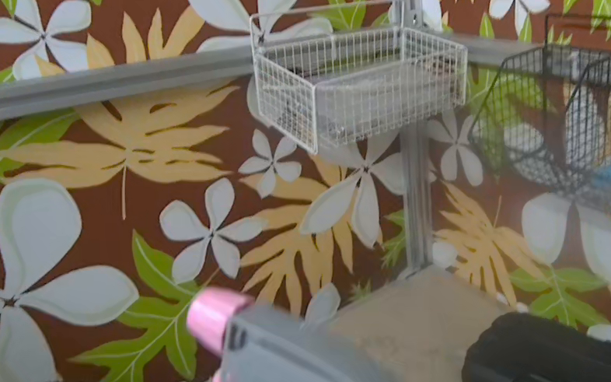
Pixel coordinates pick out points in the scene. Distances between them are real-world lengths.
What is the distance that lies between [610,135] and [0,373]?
30.35 inches

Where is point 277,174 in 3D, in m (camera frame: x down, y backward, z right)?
(-0.024, -0.818, -0.033)

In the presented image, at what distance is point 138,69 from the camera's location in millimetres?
663

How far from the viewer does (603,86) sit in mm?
561

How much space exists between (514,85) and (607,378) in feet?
1.240

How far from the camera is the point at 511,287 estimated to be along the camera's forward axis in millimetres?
825

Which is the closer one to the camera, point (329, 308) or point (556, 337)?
point (556, 337)

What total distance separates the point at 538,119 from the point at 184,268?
529mm

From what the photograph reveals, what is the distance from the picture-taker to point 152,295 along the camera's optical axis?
0.774 m

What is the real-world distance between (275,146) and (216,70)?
0.144 metres

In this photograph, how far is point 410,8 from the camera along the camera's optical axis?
824 mm

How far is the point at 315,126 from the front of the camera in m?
0.619

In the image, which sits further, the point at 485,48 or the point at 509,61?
the point at 485,48

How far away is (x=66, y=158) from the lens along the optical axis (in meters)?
0.676

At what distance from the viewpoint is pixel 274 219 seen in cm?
83.7

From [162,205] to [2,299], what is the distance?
18.8cm

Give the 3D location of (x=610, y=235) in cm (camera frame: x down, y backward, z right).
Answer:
(5.6, -63.0, 40.7)

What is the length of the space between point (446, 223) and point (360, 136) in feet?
1.118

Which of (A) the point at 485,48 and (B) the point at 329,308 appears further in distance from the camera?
(B) the point at 329,308

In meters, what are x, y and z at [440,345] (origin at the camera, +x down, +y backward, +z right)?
(0.215, -0.762, 0.205)

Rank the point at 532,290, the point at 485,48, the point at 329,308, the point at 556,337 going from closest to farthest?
the point at 556,337
the point at 485,48
the point at 532,290
the point at 329,308

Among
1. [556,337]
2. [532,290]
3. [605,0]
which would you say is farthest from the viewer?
[532,290]

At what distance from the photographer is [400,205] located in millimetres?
963
